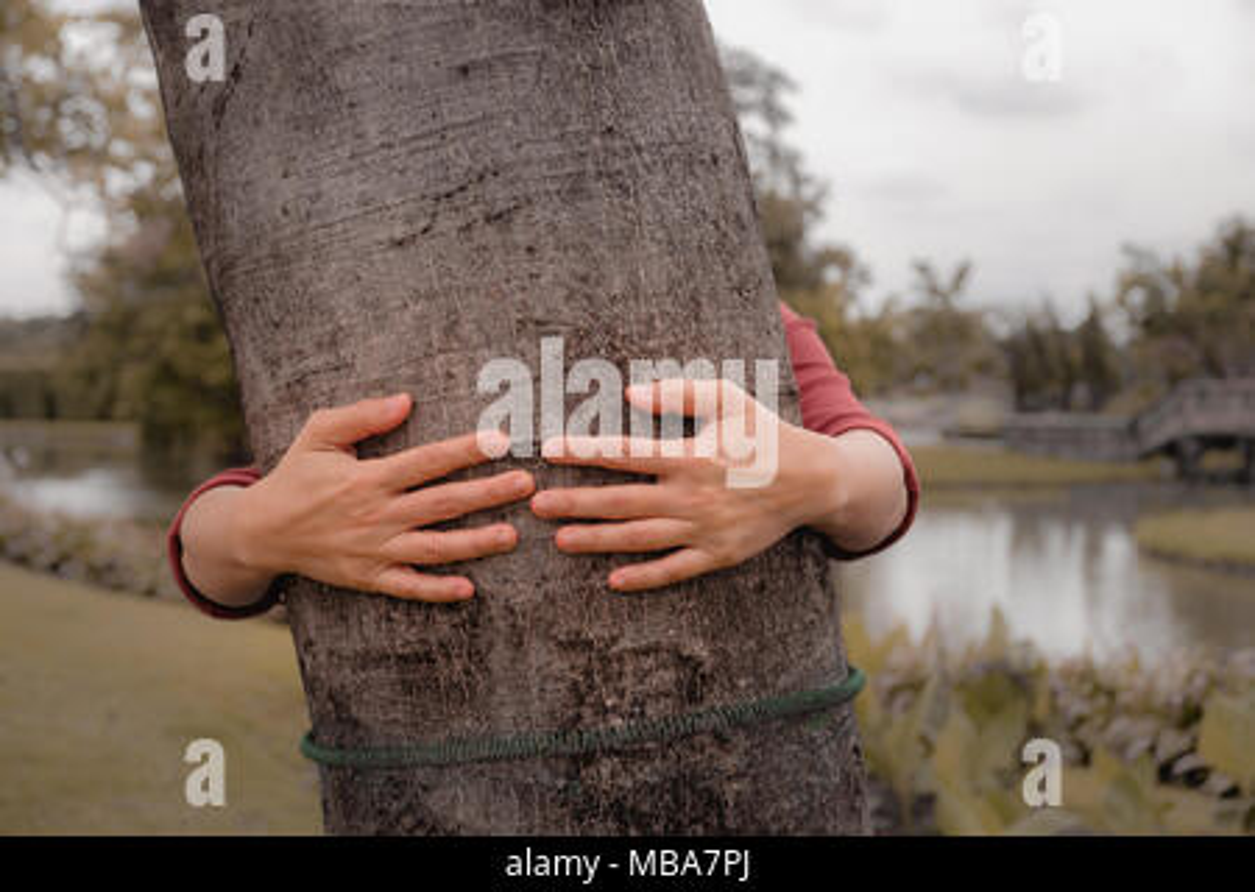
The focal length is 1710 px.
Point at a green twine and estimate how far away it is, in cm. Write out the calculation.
Location: (592, 734)
Edge pixels: (308, 756), (860, 689)
Apparent span = √((860 - 308)² + (756 - 689)²) = 556 px
True span ≈ 32.0 cm
Distance = focal length × true span / apparent span = 1710 × 32.0 / 556 = 98.4 cm
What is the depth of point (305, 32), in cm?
101.0
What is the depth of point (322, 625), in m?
1.05
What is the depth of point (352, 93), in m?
1.00
